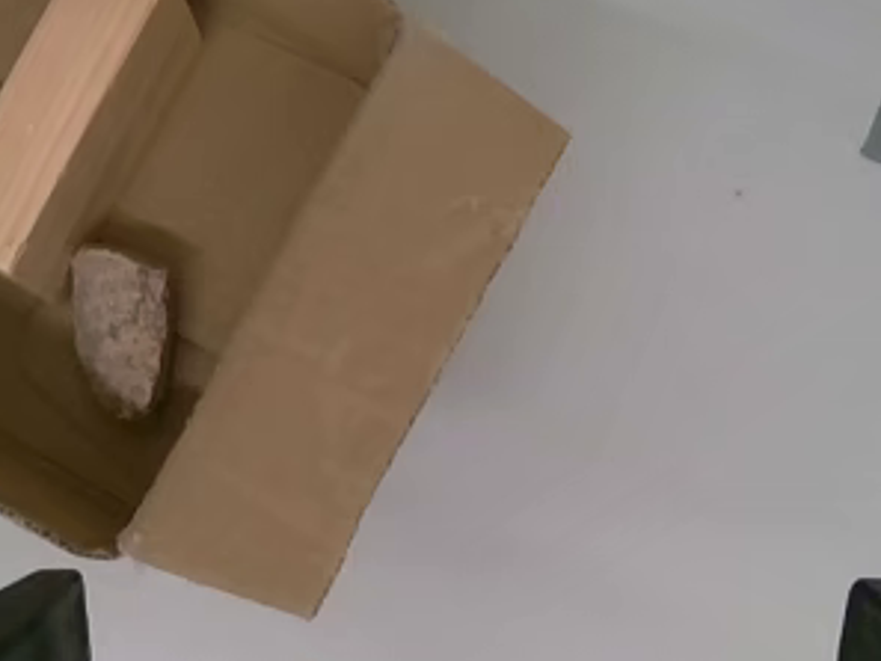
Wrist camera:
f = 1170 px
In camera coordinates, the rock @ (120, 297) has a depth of 17.4 in.
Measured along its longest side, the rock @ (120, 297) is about 2.5 in.
